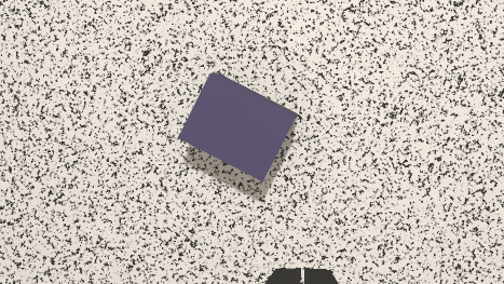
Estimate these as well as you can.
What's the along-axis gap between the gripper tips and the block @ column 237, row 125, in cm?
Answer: 10.3
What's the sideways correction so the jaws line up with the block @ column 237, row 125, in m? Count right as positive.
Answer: -0.035
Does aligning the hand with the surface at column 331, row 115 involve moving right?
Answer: yes
